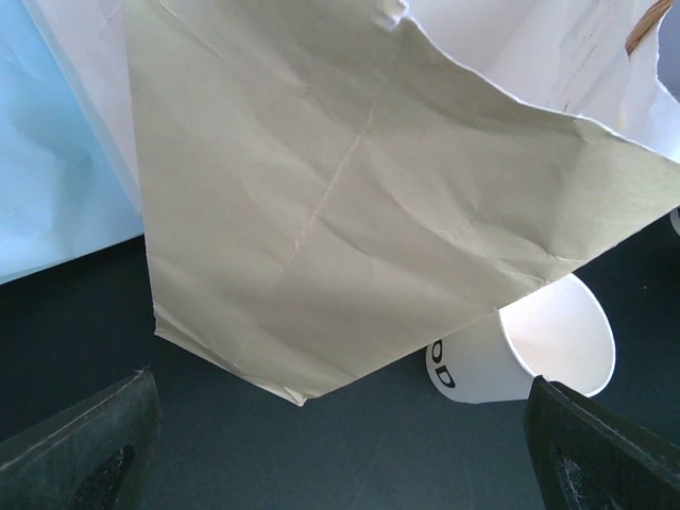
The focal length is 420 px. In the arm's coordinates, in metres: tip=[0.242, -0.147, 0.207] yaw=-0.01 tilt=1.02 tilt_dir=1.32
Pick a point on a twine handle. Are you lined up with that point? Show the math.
Twine handle: pixel (650, 18)
Going straight down, the gripper lands at: (231, 461)
Error right in the image ~ 0.055 m
Error up in the image ~ 0.083 m
Image right, in the arm's axes = (cos(yaw), sin(yaw)) = (cos(-0.01), sin(-0.01)) = (1.000, -0.010)
Image up, in the arm's axes = (-sin(yaw), cos(yaw)) = (0.010, 1.000)
Move = error right * image right + error up * image up = 0.055 * (1.000, -0.010) + 0.083 * (0.010, 1.000) = (0.056, 0.082) m
Goal = tip + move = (0.242, -0.147) + (0.056, 0.082) = (0.298, -0.065) m
Length of the move = sqrt(0.056**2 + 0.082**2) = 0.099 m
Lined up (within 0.02 m)? 0.099 >= 0.02, so no
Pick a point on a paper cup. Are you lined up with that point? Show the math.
Paper cup: pixel (554, 335)
Going straight down, the gripper lands at: (231, 461)
Error right in the image ~ 0.197 m
Error up in the image ~ 0.080 m
Image right, in the arm's axes = (cos(yaw), sin(yaw)) = (cos(-0.01), sin(-0.01)) = (1.000, -0.010)
Image up, in the arm's axes = (-sin(yaw), cos(yaw)) = (0.010, 1.000)
Move = error right * image right + error up * image up = 0.197 * (1.000, -0.010) + 0.080 * (0.010, 1.000) = (0.198, 0.078) m
Goal = tip + move = (0.242, -0.147) + (0.198, 0.078) = (0.440, -0.069) m
Length of the move = sqrt(0.198**2 + 0.078**2) = 0.213 m
Lined up (within 0.02 m)? 0.213 >= 0.02, so no
